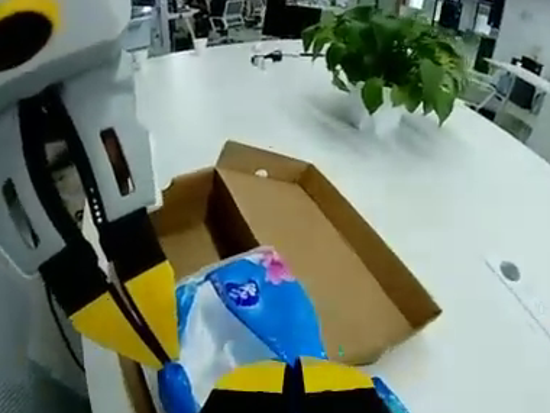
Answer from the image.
1. depth of pixel (372, 238) relative to pixel (155, 341), how much more
25.4 cm
2. Of pixel (245, 145) and pixel (424, 131), which is a longer way from the camera?
Pixel (424, 131)
3. If I'm looking through this camera, how far away is pixel (146, 115)?
77.7 cm
4. Who's farther from the camera here, pixel (453, 365) or pixel (217, 312)?
Pixel (453, 365)
5. If you stretched a string from pixel (217, 312) straight to pixel (453, 365), how long would it be?
29.4 cm
